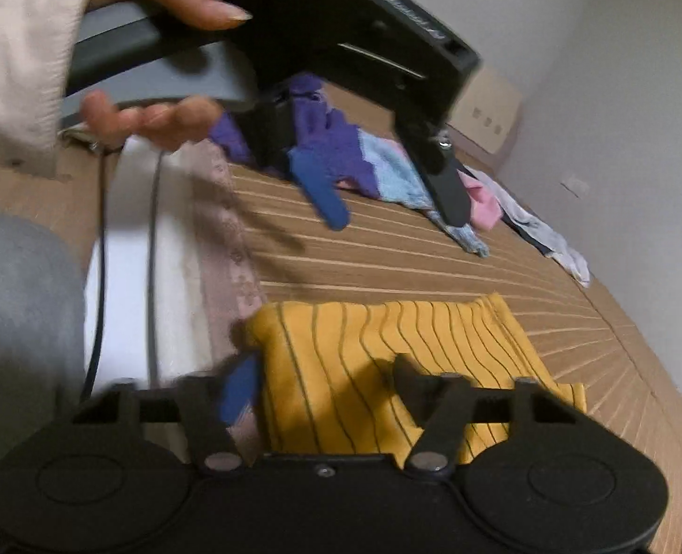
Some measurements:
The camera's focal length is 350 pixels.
Need depth of point (523, 413) from the camera.
70 millimeters.
i need the depth for point (565, 114)
1545 millimeters.
How far apart are point (117, 369) and point (283, 532) in real space, point to point?
112 millimeters.
Estimate the distance between the camera and point (117, 369).
116 millimeters.
Check the photo: how much farther is point (438, 9) than point (283, 532)?
1179 millimeters.
does the camera sit more than 70 millimeters from point (423, 390)
Write 1 for yes and 0 for no.
1
Find the distance between point (328, 359) and the camera.
142 millimeters.
Between point (523, 413) and point (423, 390), what's the distance?
35 millimeters.
